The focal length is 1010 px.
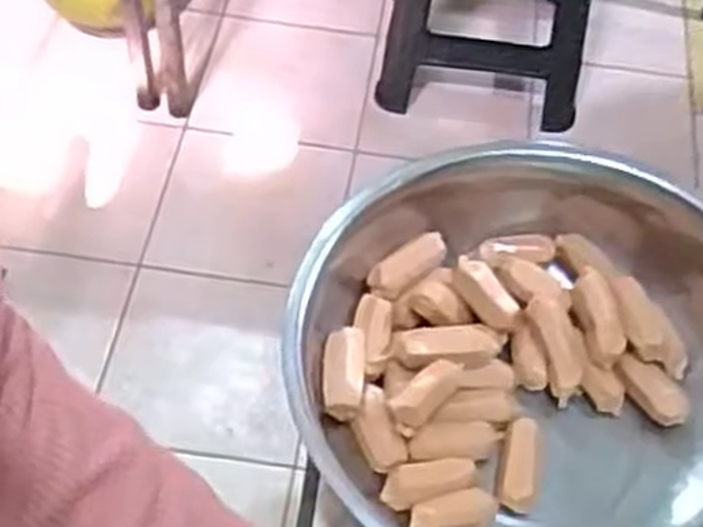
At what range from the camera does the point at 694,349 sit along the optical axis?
1.913 ft

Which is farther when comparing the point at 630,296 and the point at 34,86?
the point at 34,86

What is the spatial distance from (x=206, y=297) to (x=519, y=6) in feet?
3.016

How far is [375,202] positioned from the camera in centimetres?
56.0

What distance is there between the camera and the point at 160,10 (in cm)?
176.8

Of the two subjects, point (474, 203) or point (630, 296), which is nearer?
point (630, 296)

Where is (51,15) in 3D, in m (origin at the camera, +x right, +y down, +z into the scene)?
(-0.582, -0.481, 2.001)

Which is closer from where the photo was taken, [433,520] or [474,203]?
[433,520]

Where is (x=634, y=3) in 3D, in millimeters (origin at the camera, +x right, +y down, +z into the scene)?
(589, -542, 2094)

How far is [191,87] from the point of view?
188.8 centimetres

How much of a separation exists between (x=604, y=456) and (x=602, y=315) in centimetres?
7.6

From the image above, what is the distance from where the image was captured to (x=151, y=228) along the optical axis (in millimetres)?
1766

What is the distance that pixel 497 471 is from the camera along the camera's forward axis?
0.519 metres

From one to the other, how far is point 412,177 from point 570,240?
10.0cm

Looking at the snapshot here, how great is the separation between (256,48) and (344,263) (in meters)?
1.492

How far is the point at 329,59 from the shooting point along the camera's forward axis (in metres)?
1.972

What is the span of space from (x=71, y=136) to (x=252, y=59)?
372 mm

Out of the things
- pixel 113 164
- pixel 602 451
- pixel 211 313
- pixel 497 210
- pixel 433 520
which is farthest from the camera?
pixel 113 164

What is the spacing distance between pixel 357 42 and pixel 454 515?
1585 millimetres

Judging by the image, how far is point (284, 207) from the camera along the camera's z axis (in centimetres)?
180.6

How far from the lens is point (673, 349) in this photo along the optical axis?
552 millimetres

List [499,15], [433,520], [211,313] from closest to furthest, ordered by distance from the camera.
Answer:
1. [433,520]
2. [211,313]
3. [499,15]

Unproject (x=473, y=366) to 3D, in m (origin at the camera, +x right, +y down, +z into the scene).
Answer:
(0.066, 0.056, 0.542)
